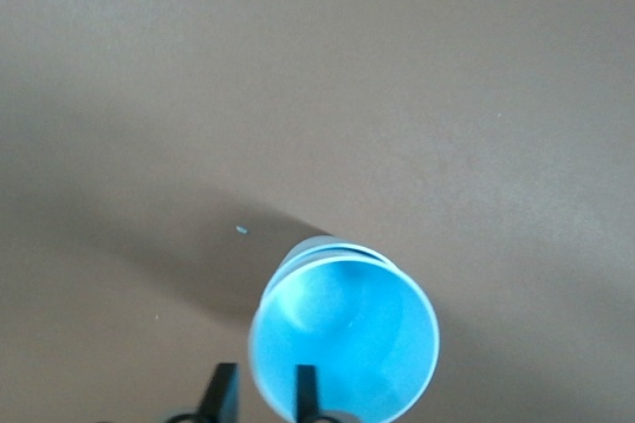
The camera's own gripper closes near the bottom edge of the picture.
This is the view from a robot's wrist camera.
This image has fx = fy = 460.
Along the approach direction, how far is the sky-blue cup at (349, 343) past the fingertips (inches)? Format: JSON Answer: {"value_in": 4.4}
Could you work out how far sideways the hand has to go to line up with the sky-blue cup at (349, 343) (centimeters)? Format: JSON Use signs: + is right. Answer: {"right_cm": 4.3}
